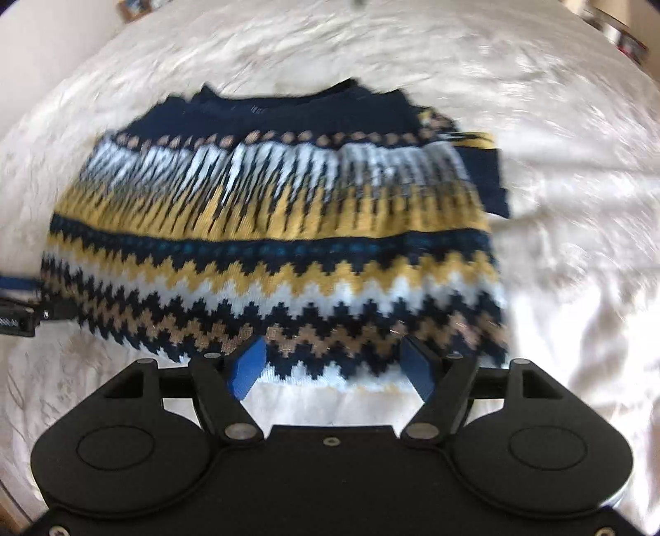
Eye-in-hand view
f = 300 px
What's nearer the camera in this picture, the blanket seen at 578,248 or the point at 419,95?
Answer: the blanket seen at 578,248
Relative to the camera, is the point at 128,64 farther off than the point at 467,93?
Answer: yep
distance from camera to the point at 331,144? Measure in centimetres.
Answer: about 23.2 centimeters
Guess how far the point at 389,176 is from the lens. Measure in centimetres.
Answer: about 21.1 centimeters
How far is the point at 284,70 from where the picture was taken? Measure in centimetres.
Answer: about 31.9 centimeters
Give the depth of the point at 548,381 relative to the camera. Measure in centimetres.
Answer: about 6.8 centimeters
